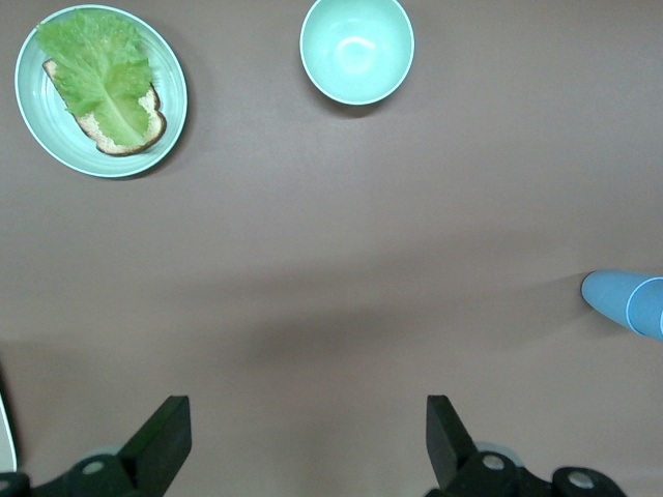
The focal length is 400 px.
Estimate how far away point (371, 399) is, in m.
0.611
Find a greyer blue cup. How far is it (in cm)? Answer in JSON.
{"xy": [627, 297], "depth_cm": 51.7}
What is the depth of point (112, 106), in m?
0.476
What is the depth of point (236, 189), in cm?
54.3
